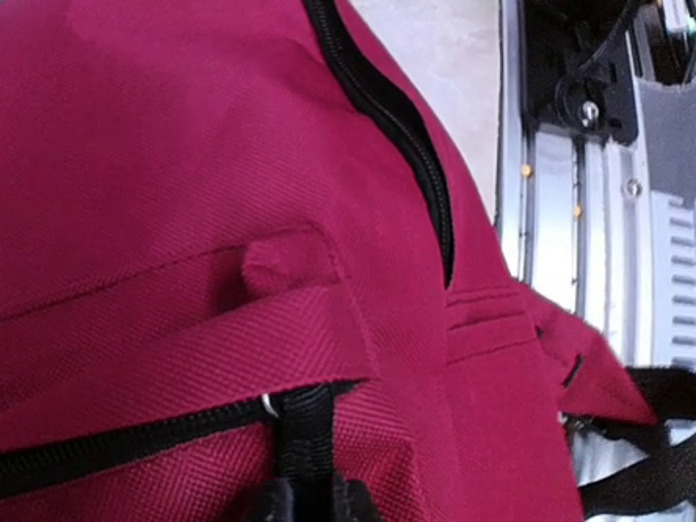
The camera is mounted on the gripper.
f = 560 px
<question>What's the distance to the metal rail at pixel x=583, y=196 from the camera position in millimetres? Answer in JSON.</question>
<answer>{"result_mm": 271}</answer>
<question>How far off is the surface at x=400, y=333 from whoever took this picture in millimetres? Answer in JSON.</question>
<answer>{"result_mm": 126}</answer>
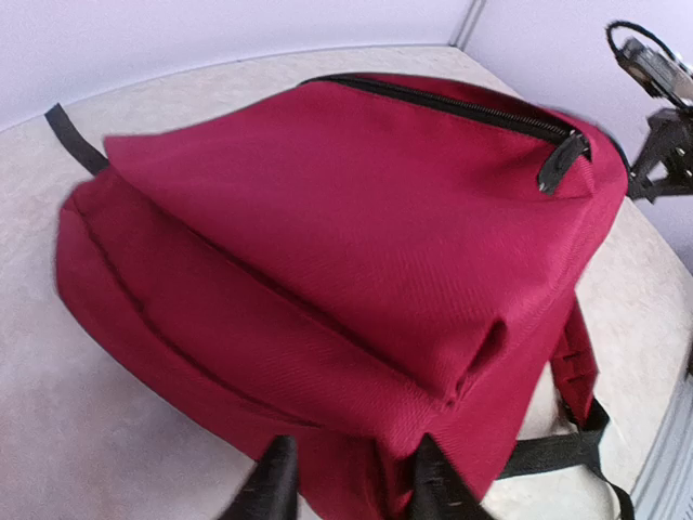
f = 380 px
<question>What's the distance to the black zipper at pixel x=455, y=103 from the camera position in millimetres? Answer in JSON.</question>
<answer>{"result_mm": 186}</answer>
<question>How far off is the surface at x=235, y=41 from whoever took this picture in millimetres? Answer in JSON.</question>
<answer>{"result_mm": 484}</answer>
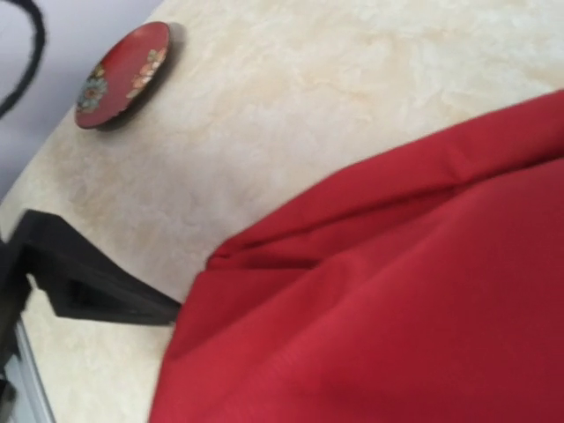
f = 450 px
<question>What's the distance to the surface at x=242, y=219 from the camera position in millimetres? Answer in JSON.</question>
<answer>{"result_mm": 324}</answer>
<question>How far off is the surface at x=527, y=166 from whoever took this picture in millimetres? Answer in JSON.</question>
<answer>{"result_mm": 180}</answer>
